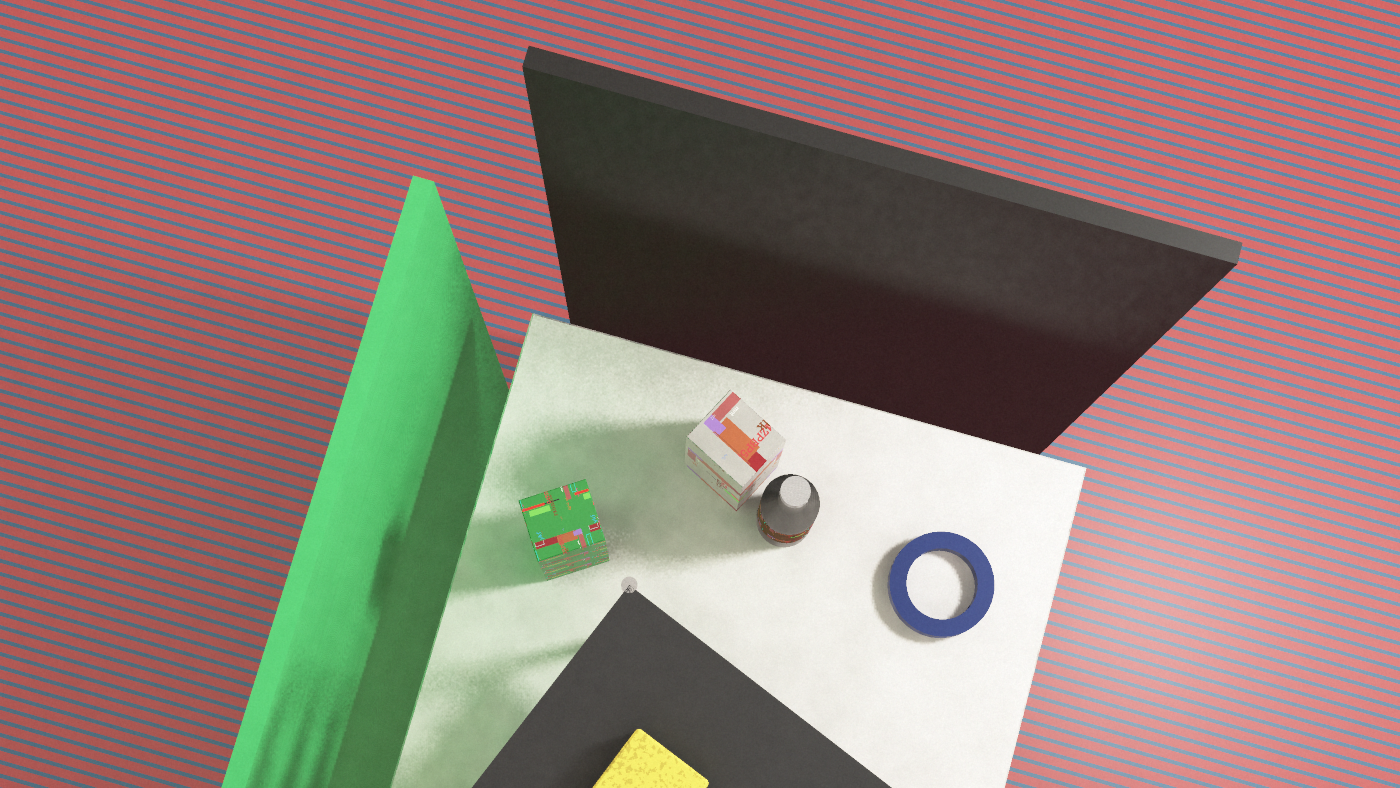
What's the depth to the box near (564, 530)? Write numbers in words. two hundred thirty-eight centimetres
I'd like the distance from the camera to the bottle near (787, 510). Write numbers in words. two hundred forty centimetres
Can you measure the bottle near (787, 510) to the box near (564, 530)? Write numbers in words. twenty-two centimetres
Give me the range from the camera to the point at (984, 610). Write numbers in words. two hundred fifty-five centimetres
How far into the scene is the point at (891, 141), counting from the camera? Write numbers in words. three hundred fifty-four centimetres
